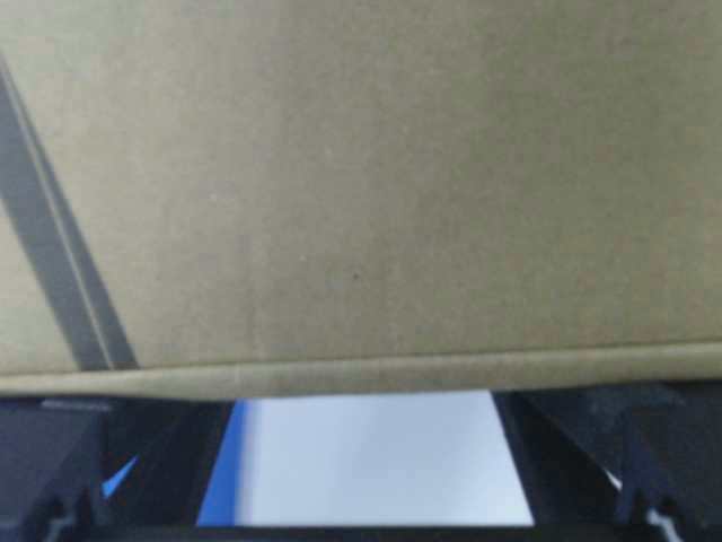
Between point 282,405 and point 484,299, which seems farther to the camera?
point 282,405

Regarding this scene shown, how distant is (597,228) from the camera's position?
91 millimetres

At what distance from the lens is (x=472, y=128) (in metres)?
0.087

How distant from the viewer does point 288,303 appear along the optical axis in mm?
95

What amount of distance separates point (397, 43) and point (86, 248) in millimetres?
47

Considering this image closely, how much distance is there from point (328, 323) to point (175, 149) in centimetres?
2.9

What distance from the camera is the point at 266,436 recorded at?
0.331 meters

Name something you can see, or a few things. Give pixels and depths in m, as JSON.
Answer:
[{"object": "stand", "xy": [372, 463], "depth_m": 0.334}]

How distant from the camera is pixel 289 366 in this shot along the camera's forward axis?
0.318 feet

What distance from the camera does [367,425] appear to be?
0.333 metres

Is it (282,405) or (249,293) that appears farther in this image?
(282,405)

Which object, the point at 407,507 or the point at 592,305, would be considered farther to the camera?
the point at 407,507

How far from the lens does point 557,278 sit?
9.3 cm

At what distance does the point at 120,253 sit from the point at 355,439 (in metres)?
0.253

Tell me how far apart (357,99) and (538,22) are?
0.022 metres

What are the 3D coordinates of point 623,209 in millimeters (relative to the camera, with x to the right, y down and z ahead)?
(33, -9, 90)

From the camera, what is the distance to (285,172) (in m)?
0.089

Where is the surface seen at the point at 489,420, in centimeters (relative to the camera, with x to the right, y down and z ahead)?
(6.1, 6.4, 33.6)
